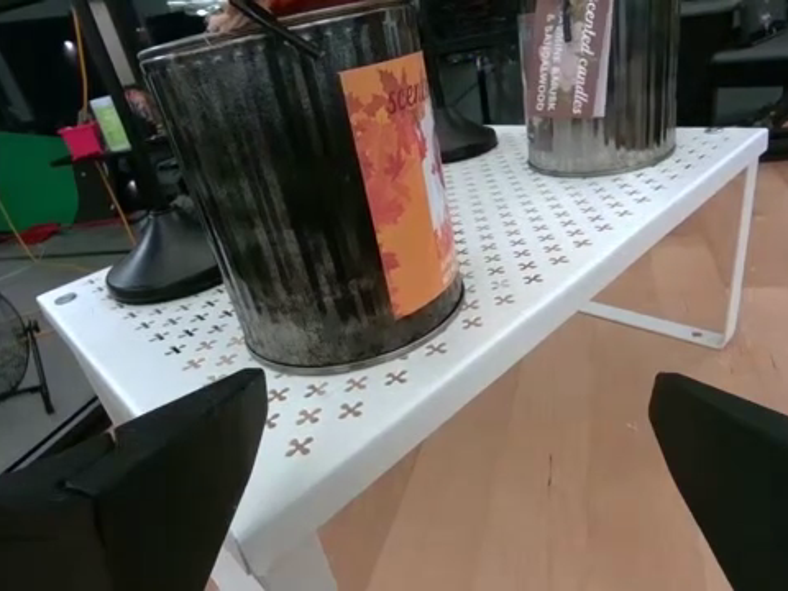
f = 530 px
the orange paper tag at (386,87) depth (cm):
12.5
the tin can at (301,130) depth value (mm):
121
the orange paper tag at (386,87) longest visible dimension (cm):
6.3
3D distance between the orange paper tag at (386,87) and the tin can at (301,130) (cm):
2.3
